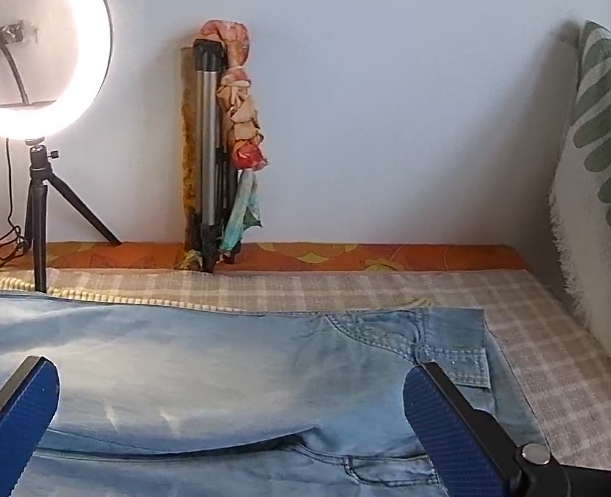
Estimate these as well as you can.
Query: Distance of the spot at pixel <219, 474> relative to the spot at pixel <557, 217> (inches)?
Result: 23.7 in
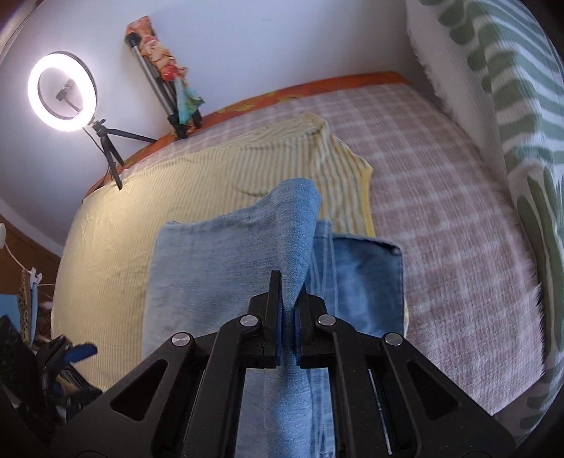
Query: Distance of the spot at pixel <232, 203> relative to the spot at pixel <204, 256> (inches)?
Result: 3.7 in
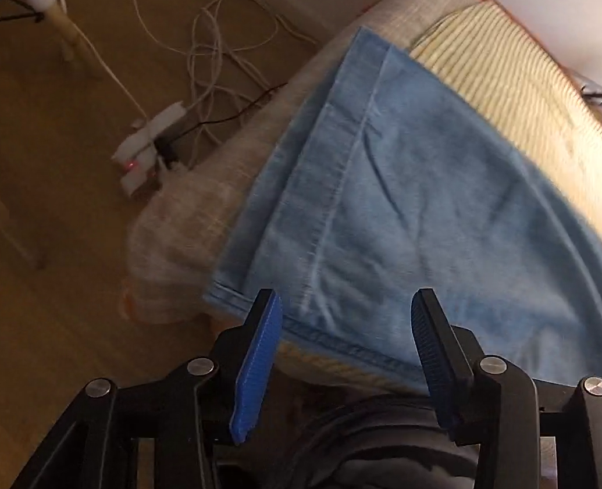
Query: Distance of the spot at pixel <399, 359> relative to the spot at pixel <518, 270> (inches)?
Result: 5.3 in
